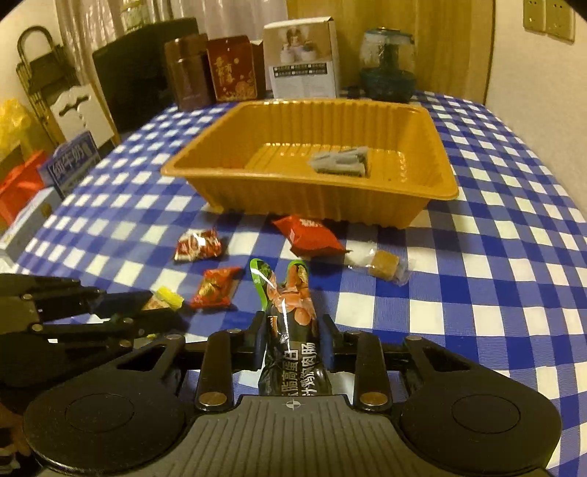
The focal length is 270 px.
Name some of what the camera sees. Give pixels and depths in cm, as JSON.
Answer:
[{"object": "orange tray", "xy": [446, 184], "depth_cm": 18.3}, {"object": "sausage pack", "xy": [290, 323], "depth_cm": 13.1}]

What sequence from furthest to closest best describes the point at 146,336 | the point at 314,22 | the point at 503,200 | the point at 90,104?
the point at 90,104, the point at 314,22, the point at 503,200, the point at 146,336

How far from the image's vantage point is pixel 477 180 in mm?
291

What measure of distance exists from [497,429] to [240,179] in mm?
239

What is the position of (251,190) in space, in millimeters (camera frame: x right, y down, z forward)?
(-39, -58, 247)

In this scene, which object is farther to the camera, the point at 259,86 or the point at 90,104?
the point at 90,104

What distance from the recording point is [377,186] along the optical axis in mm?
186

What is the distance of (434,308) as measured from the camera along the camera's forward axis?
185mm

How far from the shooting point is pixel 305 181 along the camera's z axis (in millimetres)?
202

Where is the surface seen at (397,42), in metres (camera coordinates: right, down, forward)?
(0.202, -0.410, 0.386)

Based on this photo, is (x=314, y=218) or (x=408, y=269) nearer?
(x=408, y=269)

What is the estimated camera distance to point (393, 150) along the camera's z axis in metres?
0.341

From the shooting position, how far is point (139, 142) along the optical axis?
1.577 feet

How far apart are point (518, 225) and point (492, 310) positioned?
135mm

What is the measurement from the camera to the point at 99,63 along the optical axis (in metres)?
0.613

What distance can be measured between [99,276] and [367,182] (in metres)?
0.277

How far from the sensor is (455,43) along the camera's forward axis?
16.52 inches

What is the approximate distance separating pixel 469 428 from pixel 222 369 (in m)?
0.064
